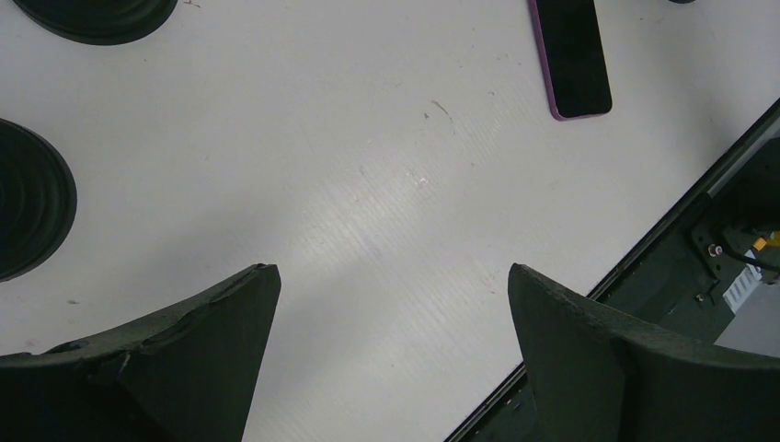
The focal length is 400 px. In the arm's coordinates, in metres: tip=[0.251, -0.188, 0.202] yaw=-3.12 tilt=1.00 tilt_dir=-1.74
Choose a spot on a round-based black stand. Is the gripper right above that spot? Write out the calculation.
Round-based black stand: pixel (36, 179)
Where the gripper would land: (329, 268)
Gap right in the image: about -0.200 m
Gap up in the image: about 0.059 m
Image right, in the arm's axes = (cos(yaw), sin(yaw)) = (cos(-3.12), sin(-3.12)) = (-1.000, -0.022)
Image up, in the arm's axes = (-sin(yaw), cos(yaw)) = (0.022, -1.000)
Move = gap right * image right + gap up * image up = -0.200 * (-1.000, -0.022) + 0.059 * (0.022, -1.000) = (0.201, -0.055) m
New position = tip + move = (0.251, -0.188) + (0.201, -0.055) = (0.452, -0.243) m
Length of the move = sqrt(0.201^2 + (-0.055)^2) = 0.208 m
Lined up (within 0.02 m)? 0.208 >= 0.02, so no
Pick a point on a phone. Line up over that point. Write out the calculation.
Phone: pixel (564, 17)
Where the gripper would land: (329, 268)
Gap right in the image: about 0.225 m
Gap up in the image: about 0.247 m
Image right, in the arm's axes = (cos(yaw), sin(yaw)) = (cos(-3.12), sin(-3.12)) = (-1.000, -0.022)
Image up, in the arm's axes = (-sin(yaw), cos(yaw)) = (0.022, -1.000)
Move = gap right * image right + gap up * image up = 0.225 * (-1.000, -0.022) + 0.247 * (0.022, -1.000) = (-0.220, -0.252) m
New position = tip + move = (0.251, -0.188) + (-0.220, -0.252) = (0.031, -0.440) m
Length of the move = sqrt((-0.220)^2 + (-0.252)^2) = 0.335 m
Lined up already (within 0.02 m)? 0.335 >= 0.02, so no
